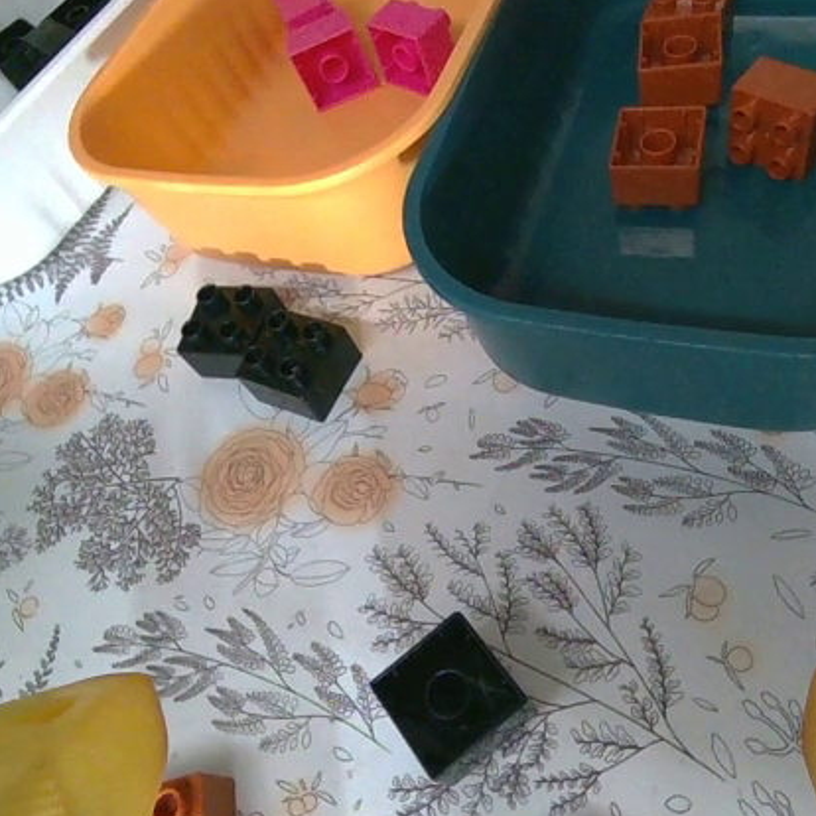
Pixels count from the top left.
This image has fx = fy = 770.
**From the dark teal tray @ (773, 306), is the gripper toward the left or right edge of the image?
[A] left [B] right**
A

**Is the small black plastic cube brick @ (454, 702) sitting left or right of the orange-yellow tray @ (200, 121) in the photo?
[A] left [B] right**
B

**To end up at the orange-yellow tray @ (200, 121), does the small black plastic cube brick @ (454, 702) have to move farther from the camera or closer to it?
[A] farther [B] closer**
A

**For the small black plastic cube brick @ (454, 702) to reach the dark teal tray @ (773, 306), which vertical direction in the image does it need to move?
[A] down [B] up**
B

**Down or up in the image: which way moves the gripper away from the orange-yellow tray @ (200, 121)?
[A] up [B] down**
B

